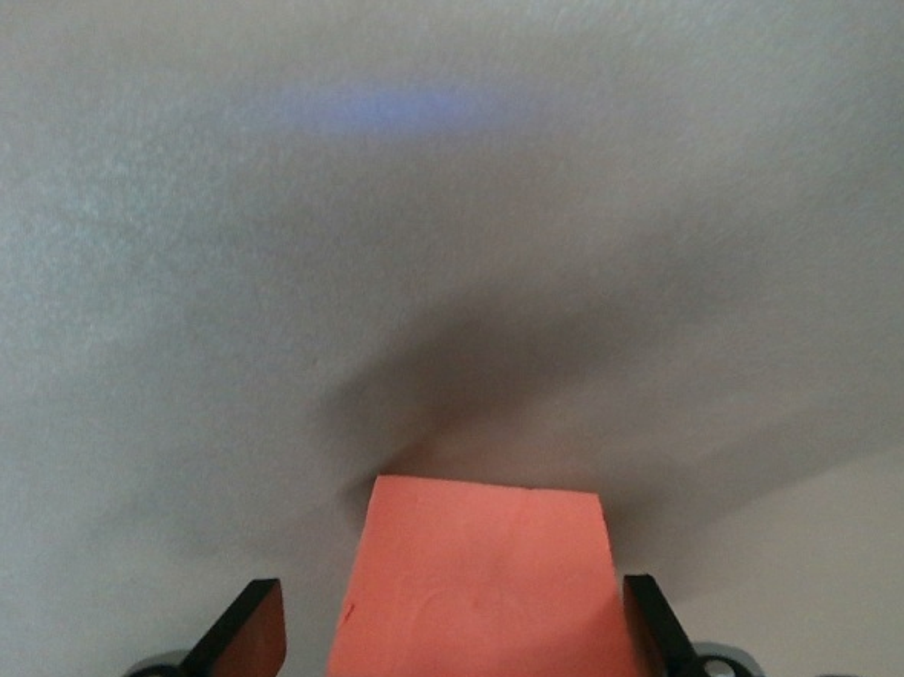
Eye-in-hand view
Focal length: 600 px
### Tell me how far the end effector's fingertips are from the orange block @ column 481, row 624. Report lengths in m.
0.037

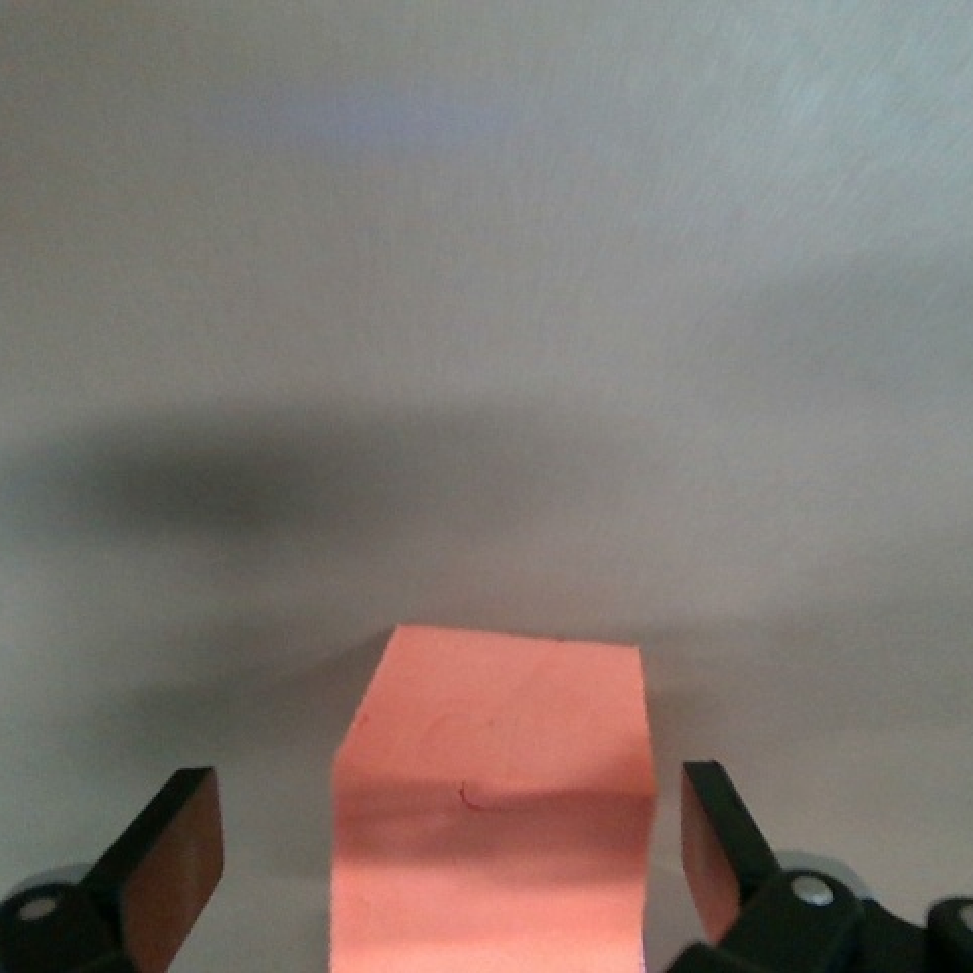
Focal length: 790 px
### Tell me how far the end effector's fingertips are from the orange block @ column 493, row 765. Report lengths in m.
0.023

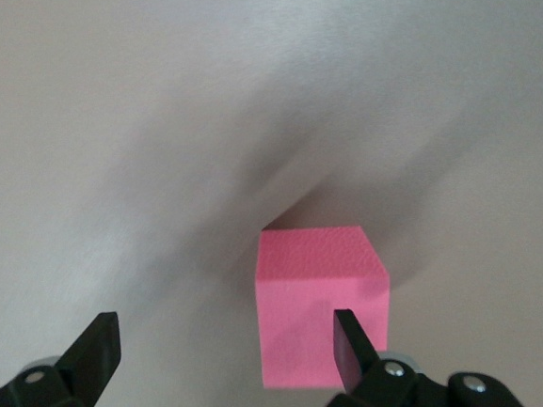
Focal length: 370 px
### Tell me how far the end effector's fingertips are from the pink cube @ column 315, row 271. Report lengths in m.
0.045

